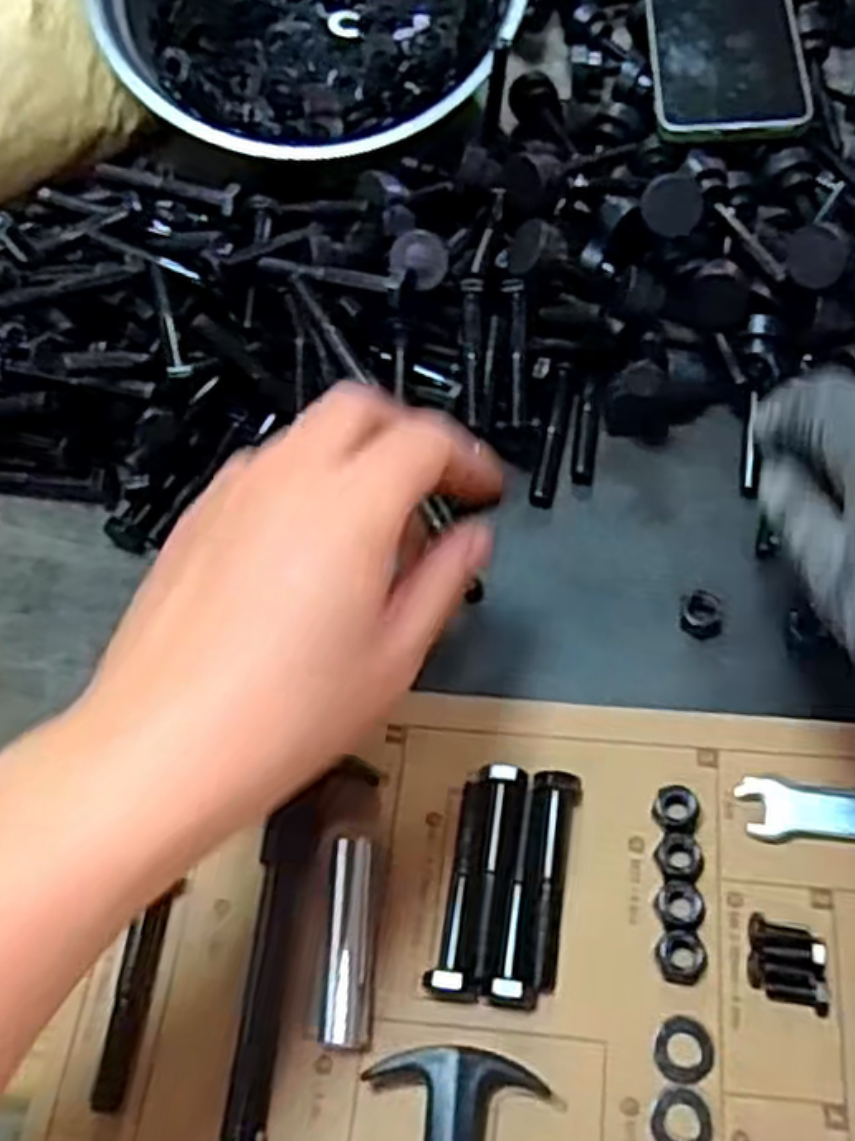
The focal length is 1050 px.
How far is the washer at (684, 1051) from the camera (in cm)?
33.9
